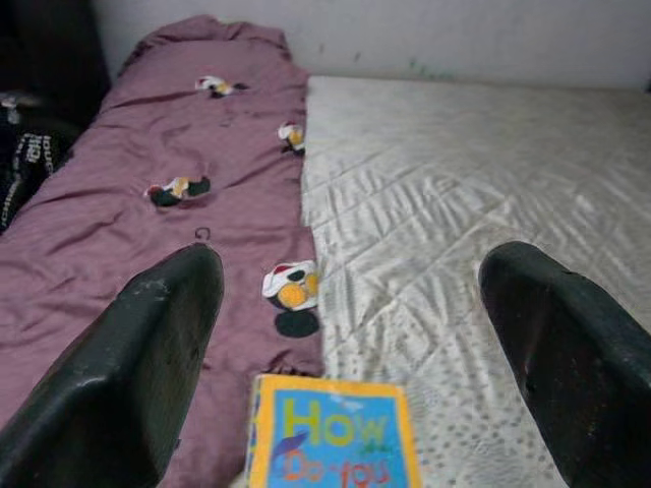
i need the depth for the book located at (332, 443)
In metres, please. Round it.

0.39 m.

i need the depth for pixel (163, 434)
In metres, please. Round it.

0.07 m.

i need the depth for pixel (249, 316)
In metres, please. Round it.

0.50 m.

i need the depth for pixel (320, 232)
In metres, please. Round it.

0.67 m.

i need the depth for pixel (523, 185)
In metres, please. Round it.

0.84 m.

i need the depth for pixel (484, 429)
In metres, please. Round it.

0.43 m.

